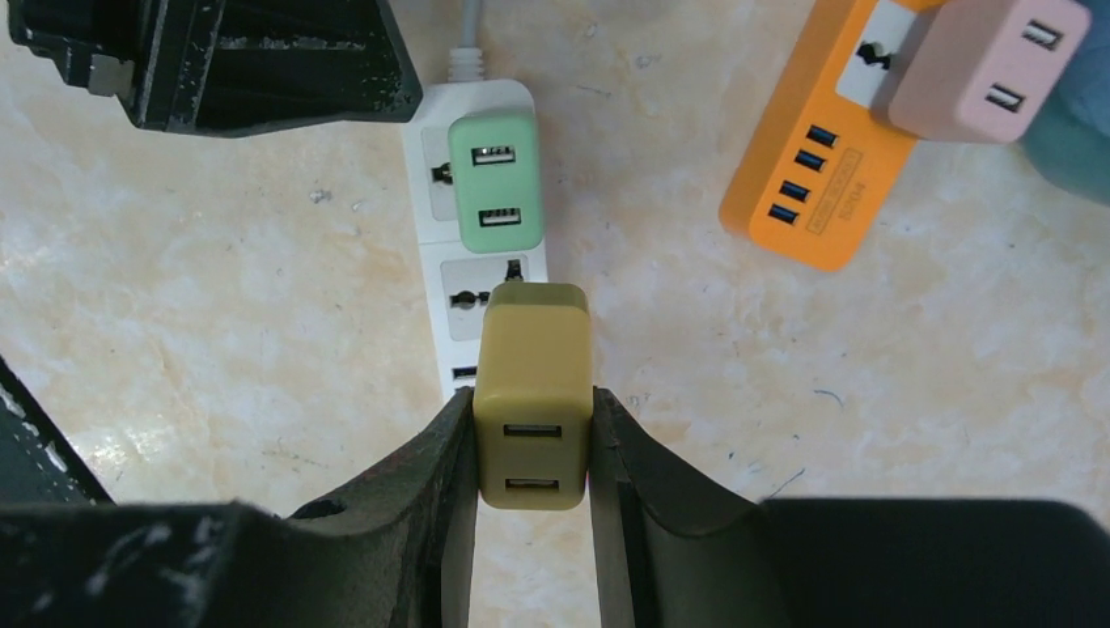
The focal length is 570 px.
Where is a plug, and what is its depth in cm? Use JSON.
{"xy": [530, 360], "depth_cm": 12.5}
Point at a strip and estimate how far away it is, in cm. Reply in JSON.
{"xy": [431, 196], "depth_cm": 21.0}
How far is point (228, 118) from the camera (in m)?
0.14
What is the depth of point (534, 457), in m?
0.13
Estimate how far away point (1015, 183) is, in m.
0.25
